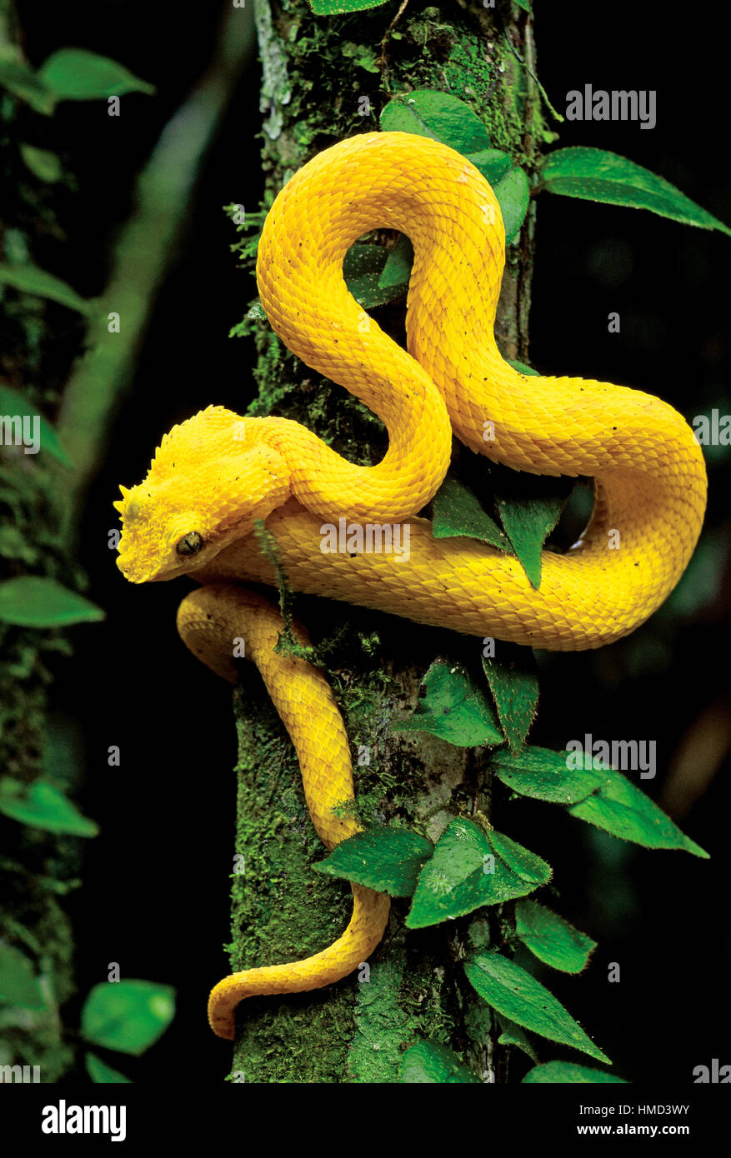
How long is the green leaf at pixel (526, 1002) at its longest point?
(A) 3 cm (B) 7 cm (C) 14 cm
A
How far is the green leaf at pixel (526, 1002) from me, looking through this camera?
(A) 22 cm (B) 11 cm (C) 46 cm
A
